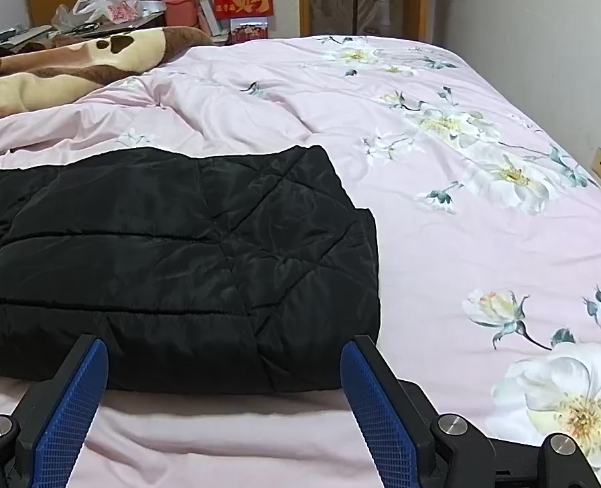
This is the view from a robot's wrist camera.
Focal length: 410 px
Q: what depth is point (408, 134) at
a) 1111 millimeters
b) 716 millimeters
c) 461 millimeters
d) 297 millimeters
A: b
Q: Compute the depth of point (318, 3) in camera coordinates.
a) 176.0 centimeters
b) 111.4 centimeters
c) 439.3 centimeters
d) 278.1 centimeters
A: d
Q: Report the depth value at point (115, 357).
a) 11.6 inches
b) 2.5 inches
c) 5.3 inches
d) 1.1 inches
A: a
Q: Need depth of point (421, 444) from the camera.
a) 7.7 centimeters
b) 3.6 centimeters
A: a
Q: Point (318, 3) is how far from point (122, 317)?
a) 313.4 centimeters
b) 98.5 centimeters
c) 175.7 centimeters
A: a
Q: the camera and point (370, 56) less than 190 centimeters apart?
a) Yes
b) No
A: a
